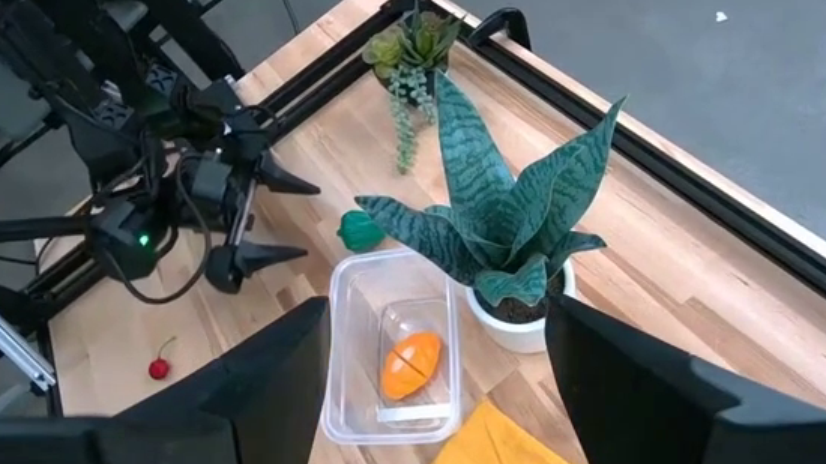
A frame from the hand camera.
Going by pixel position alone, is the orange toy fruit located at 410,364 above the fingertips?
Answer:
Nope
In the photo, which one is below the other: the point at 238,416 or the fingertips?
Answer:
The point at 238,416
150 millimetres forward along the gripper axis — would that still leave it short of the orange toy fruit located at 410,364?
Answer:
Yep
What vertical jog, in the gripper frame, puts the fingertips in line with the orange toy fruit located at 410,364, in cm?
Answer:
22.8 centimetres down
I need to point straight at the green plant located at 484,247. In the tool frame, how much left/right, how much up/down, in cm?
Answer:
5.0 centimetres right and 7.8 centimetres down
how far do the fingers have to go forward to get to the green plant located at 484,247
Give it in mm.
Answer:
230 millimetres
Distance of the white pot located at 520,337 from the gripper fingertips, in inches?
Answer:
13.1 inches
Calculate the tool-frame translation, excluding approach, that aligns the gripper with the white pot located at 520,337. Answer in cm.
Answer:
9.4 centimetres right and 17.7 centimetres down
